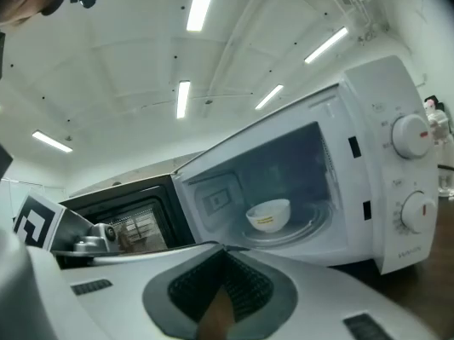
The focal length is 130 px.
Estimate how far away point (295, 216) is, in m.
0.278
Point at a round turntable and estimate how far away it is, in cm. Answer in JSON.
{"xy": [312, 224], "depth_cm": 21.4}
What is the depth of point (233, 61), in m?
2.343
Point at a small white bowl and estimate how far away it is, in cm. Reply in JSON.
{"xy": [267, 215], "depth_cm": 22.4}
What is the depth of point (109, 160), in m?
3.026
